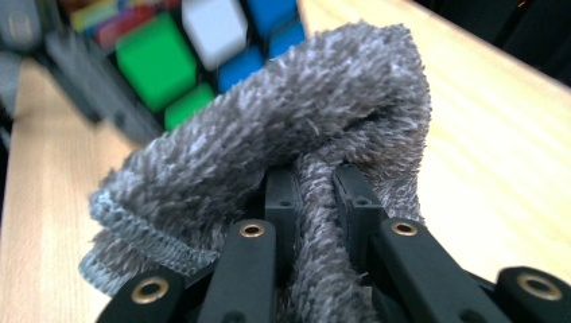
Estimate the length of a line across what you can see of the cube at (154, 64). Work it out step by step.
Real span ~ 2.5 cm
Edge pixels: (129, 81), (186, 44)
Span in pixels = sqrt((186 - 129)**2 + (81 - 44)**2) = 68 px
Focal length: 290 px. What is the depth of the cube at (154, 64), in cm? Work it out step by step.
Distance = focal length * real span / span in pixels = 290 * 2.5 / 68 = 10.7 cm
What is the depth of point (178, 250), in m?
0.084
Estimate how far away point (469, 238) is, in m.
0.216
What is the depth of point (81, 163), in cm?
22.6
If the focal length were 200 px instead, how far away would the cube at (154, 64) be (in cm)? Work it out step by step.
Distance = focal length * real span / span in pixels = 200 * 2.5 / 68 = 7.4 cm
